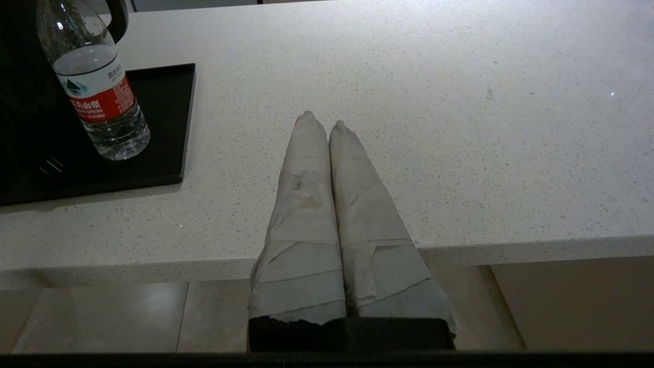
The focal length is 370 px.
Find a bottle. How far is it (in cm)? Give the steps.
Position in the image: (77, 43)
Edges: (56, 73), (113, 42)
Apparent size = √((113 - 56)² + (73 - 42)²) = 65 px
Actual size ≈ 6.3 cm
Distance from the camera = focal length × actual size / apparent size = 370 × 6.3 / 65 = 35.9 cm
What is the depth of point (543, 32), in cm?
63.3
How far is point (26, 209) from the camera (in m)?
0.400
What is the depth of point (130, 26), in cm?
71.6
